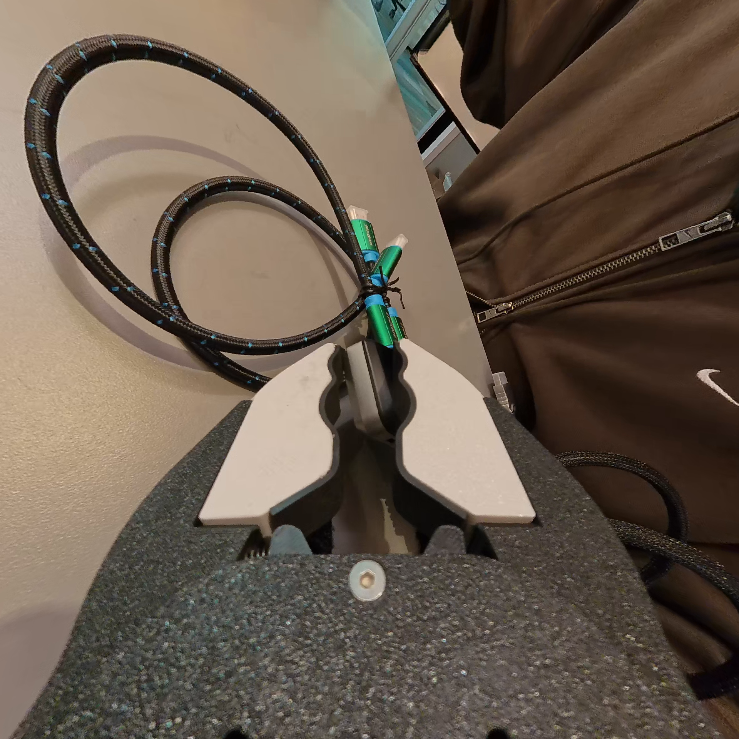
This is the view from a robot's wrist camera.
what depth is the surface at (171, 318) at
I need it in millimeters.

109 millimeters.

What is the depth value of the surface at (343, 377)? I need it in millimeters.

131 millimeters.

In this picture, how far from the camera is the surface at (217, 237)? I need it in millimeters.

152 millimeters.

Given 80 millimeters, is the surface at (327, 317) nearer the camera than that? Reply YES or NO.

NO.

